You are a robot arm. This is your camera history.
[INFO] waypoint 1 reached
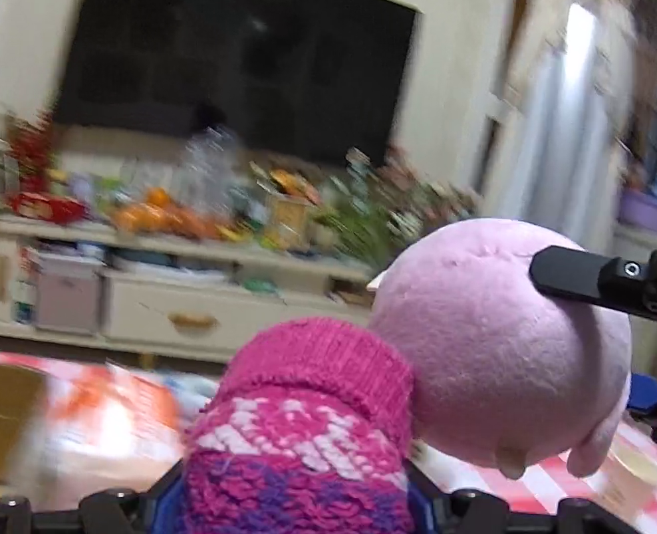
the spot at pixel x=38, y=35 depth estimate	1.3 meters.
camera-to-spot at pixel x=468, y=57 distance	1.7 meters.
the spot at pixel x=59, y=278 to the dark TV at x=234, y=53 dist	0.9 meters.
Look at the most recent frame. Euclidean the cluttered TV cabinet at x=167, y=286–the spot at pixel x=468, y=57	1.4 meters.
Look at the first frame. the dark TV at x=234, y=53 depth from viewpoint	1.5 meters.
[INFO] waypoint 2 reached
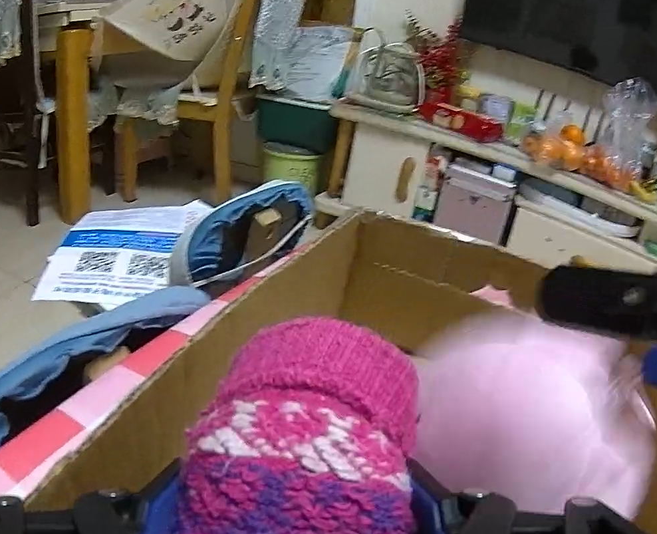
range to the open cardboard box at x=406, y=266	0.3 meters.
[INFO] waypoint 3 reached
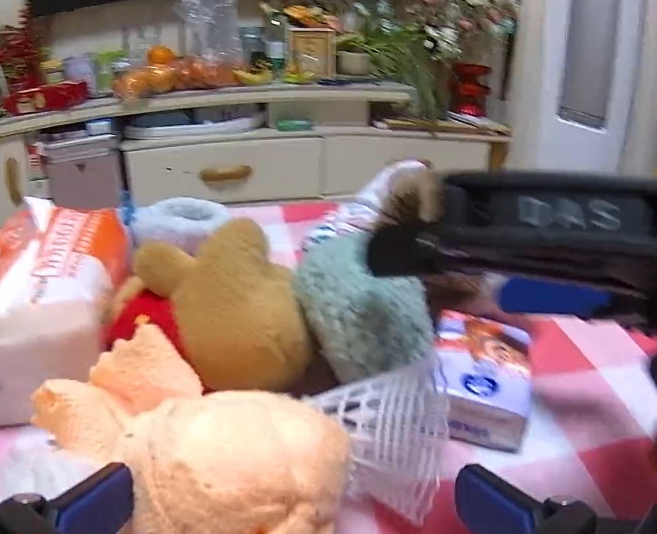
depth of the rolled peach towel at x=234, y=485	0.1 meters.
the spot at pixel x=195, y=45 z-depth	1.2 meters.
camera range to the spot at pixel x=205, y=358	0.2 meters.
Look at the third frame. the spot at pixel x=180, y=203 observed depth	0.3 meters.
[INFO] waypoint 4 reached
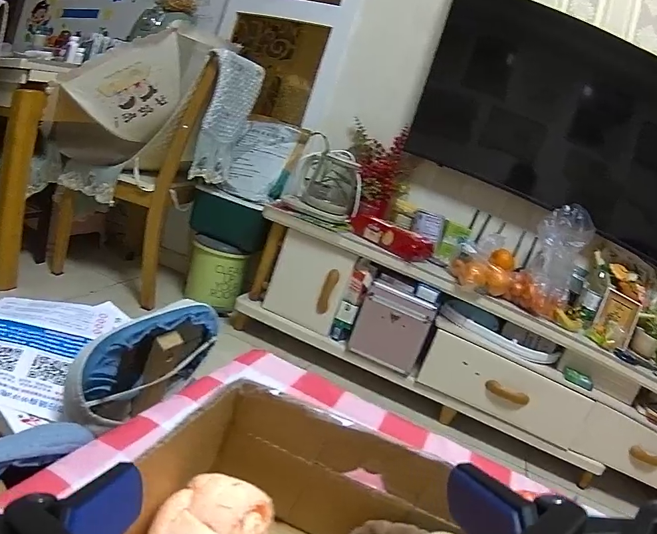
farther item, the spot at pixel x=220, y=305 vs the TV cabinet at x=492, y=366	The spot at pixel x=220, y=305.
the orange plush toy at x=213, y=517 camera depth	0.2 meters.
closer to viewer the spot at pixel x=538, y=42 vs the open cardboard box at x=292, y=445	The open cardboard box at x=292, y=445.
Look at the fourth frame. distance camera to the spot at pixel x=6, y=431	0.4 meters.
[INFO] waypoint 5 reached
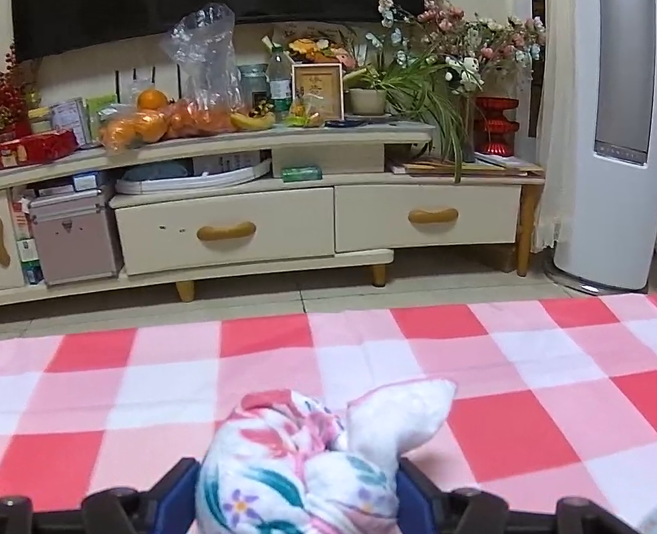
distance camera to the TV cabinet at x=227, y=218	1.1 meters.
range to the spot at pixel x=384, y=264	1.3 meters.
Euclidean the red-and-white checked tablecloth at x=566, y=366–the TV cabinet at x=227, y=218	1.0 meters.
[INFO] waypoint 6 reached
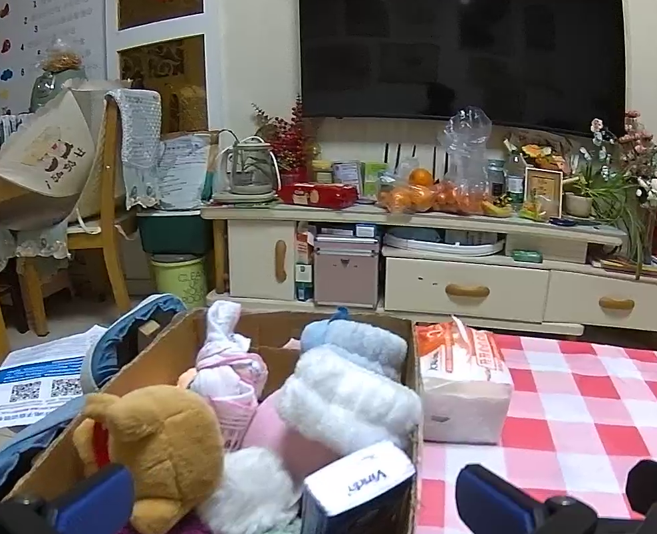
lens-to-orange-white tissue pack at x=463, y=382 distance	0.4 meters.
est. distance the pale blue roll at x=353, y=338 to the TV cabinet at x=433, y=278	1.2 meters.
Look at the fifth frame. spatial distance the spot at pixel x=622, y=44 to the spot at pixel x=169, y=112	1.1 meters.
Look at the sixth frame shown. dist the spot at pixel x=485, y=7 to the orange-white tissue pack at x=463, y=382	1.5 meters.
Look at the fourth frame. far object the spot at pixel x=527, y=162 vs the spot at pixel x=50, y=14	The spot at pixel x=50, y=14.
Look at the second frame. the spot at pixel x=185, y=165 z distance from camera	2.0 meters.
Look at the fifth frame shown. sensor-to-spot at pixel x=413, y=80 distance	1.2 meters.
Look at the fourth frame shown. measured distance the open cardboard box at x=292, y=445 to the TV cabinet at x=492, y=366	1.1 meters.
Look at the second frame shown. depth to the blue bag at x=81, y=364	0.3 meters.
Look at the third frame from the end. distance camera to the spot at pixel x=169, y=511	0.2 meters.
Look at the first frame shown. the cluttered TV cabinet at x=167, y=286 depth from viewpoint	1.3 meters.
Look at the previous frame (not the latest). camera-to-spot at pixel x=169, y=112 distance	1.1 meters.
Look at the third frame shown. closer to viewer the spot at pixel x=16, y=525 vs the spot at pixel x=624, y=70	The spot at pixel x=16, y=525.
